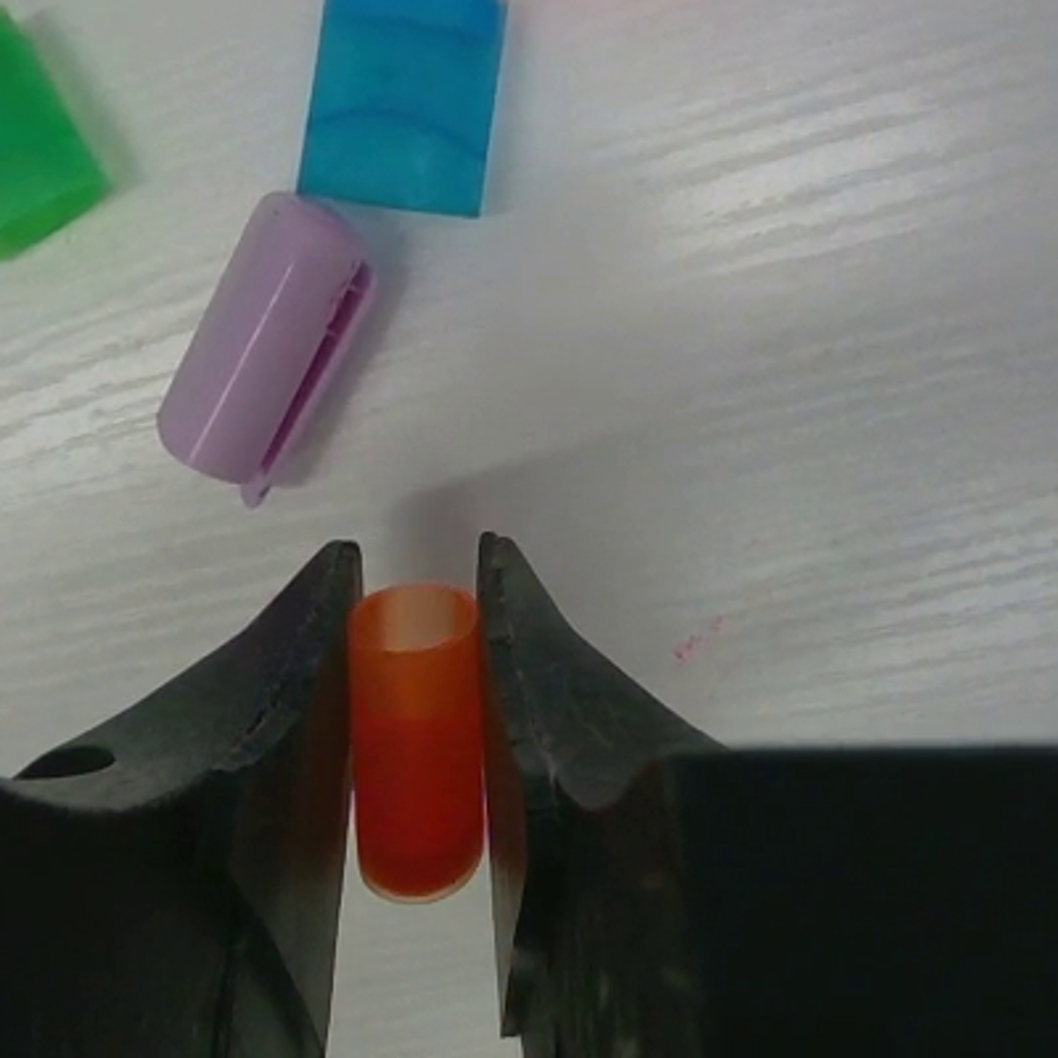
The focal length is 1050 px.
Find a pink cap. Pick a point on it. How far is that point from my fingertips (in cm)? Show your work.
Where the fingertips would meet: pixel (420, 566), depth: about 14.9 cm
Pink cap: pixel (289, 297), depth: about 14.3 cm
Forward = object depth - fingertip depth = 14.3 - 14.9 = -0.6 cm
Right of the fingertips: about -1.8 cm
Down from the fingertips: about -3.7 cm
Total distance = sqrt(forward^2 + right^2 + down^2) = sqrt((-0.6)^2 + (-1.8)^2 + (-3.7)^2) = 4.2 cm
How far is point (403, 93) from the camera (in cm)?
14.3
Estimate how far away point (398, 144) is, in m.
0.14
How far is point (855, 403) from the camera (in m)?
0.15
